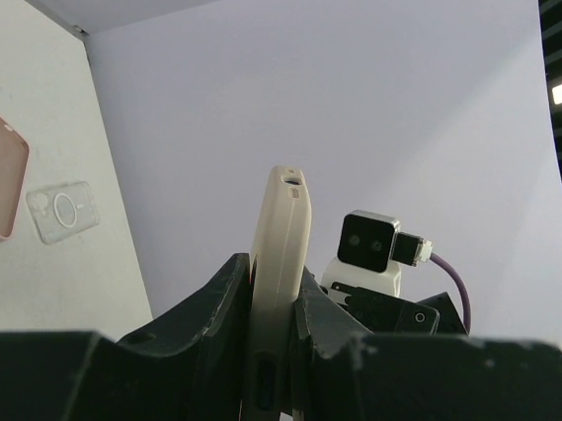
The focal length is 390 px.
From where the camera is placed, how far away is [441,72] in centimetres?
82.8

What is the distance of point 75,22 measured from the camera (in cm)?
78.3

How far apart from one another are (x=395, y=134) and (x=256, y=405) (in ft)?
2.633

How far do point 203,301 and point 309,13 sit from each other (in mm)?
847

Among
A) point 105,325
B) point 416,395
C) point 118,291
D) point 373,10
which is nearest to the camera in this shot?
point 416,395

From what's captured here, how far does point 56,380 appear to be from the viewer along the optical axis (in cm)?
3.1

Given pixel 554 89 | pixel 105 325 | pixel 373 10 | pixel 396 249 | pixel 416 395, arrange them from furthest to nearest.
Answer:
pixel 554 89, pixel 373 10, pixel 105 325, pixel 396 249, pixel 416 395

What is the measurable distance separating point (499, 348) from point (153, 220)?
34.15 inches

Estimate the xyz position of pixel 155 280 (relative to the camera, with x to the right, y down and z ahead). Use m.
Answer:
(-0.277, 0.154, 0.853)

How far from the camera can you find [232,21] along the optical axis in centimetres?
82.6

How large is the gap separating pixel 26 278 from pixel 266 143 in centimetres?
51.4

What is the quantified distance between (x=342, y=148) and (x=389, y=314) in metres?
0.600

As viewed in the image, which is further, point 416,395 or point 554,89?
point 554,89

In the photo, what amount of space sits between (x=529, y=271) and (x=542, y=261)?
3.5 cm

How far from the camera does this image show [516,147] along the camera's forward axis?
833mm

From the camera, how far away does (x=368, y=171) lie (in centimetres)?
83.9

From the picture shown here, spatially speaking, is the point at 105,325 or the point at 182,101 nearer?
the point at 105,325

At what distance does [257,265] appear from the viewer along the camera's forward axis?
4.13 inches

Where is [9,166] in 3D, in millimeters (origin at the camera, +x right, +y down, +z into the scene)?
(-339, -55, 482)

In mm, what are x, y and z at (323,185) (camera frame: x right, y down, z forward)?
(92, -54, 840)

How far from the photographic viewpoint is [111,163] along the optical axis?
2.560 feet

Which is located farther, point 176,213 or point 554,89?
point 554,89

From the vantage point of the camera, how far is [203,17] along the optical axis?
82.9 centimetres
